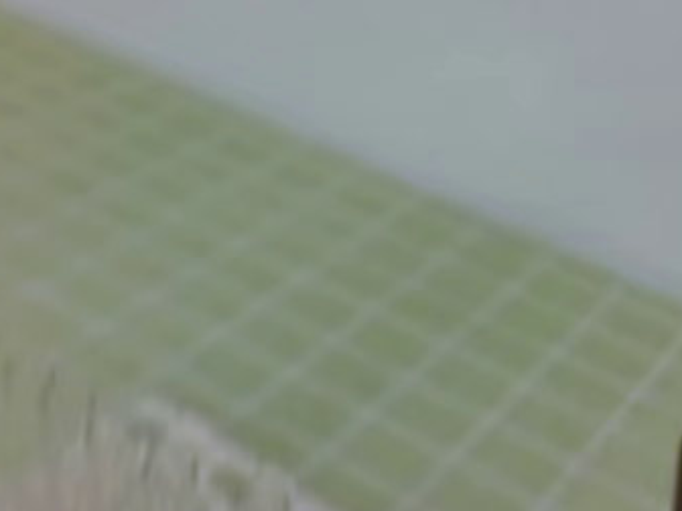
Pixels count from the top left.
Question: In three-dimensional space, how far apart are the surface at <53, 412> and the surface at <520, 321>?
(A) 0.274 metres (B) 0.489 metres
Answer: A

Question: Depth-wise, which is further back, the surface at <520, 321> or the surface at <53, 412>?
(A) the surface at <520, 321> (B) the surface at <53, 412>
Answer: A

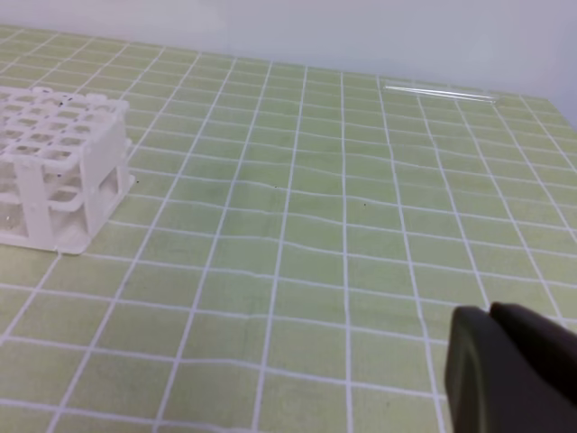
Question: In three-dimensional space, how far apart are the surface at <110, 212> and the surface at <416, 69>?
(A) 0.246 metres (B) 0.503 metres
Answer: B

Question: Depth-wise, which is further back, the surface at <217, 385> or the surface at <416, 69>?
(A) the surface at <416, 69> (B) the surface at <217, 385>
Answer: A

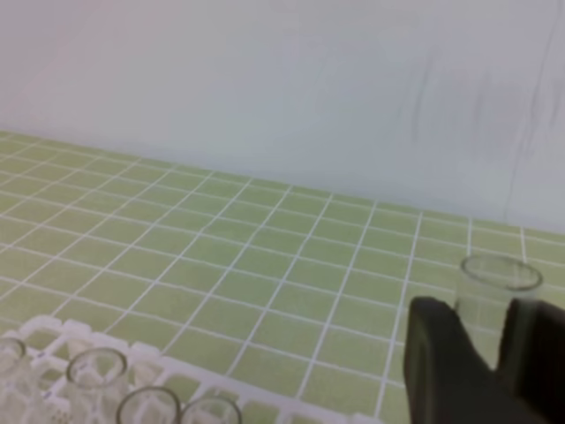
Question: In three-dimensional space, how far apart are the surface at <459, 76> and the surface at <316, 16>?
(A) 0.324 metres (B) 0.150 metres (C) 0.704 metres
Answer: B

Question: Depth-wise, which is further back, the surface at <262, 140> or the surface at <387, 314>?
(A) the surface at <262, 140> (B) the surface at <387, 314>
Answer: A

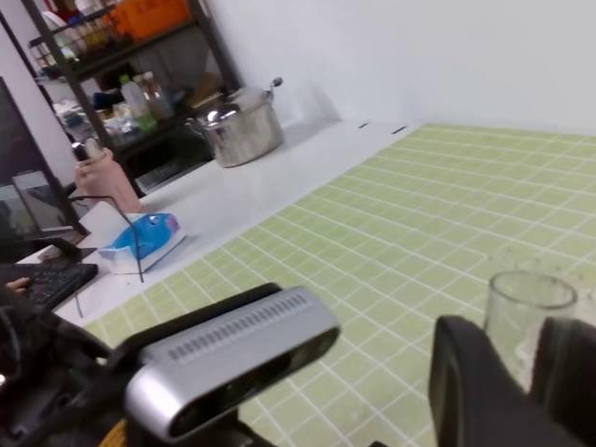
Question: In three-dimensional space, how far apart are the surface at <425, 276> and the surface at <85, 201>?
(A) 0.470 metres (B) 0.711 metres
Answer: B

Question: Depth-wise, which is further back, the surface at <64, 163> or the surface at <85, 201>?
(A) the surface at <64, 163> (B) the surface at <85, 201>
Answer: A

